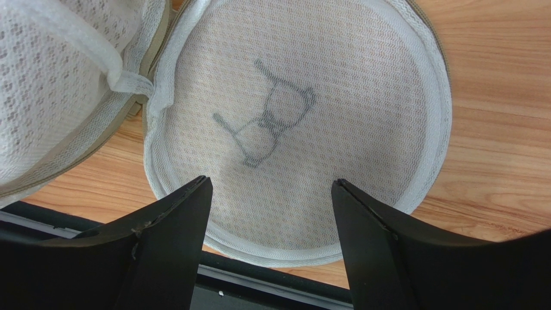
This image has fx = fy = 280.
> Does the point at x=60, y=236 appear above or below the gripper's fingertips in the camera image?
below
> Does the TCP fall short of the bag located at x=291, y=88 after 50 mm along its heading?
no
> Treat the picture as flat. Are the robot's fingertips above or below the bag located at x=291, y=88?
below
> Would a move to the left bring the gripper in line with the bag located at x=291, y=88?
no
